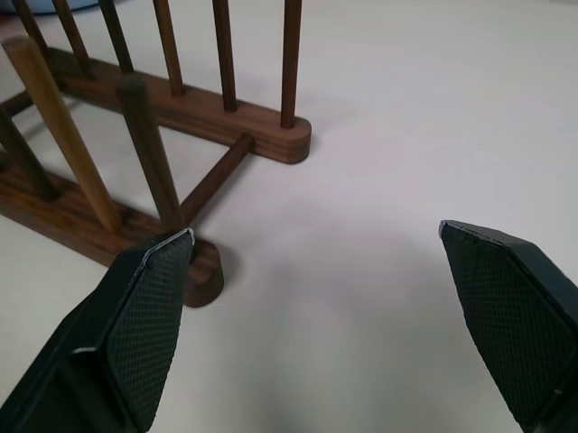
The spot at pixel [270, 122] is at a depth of 21.3 cm.
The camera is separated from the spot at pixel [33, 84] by 10.3 cm.
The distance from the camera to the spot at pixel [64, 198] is 17.2 cm.
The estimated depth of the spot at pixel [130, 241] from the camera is 15.7 cm.
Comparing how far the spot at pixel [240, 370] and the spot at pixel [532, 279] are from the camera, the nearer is the spot at pixel [532, 279].
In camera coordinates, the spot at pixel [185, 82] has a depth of 28.9 cm.
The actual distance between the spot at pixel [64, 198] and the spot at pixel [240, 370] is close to 11.9 cm.
